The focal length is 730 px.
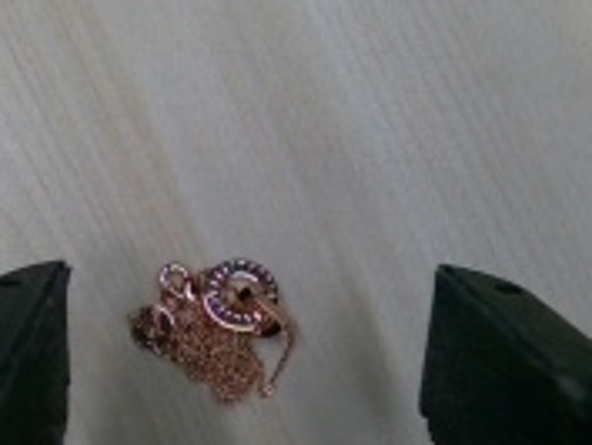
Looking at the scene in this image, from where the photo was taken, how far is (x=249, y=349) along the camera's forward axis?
121 millimetres

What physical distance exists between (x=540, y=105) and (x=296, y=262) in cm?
5.1

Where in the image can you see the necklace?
(215, 322)

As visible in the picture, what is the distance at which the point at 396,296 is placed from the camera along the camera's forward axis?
12.7 centimetres

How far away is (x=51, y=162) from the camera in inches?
4.73

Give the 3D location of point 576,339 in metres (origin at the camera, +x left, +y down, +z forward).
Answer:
(-0.029, 0.012, 0.080)

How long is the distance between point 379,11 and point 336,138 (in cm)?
2.4

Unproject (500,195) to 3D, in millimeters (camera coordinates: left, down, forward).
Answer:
(-34, -4, 132)

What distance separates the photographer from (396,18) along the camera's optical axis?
0.133m

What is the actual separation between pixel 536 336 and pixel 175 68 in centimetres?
7.5

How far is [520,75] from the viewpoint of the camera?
13.5 cm

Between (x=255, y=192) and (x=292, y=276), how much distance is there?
0.016m

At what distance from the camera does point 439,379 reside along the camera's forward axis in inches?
3.82

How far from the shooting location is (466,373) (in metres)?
0.090

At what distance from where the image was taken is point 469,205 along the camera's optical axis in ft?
0.428
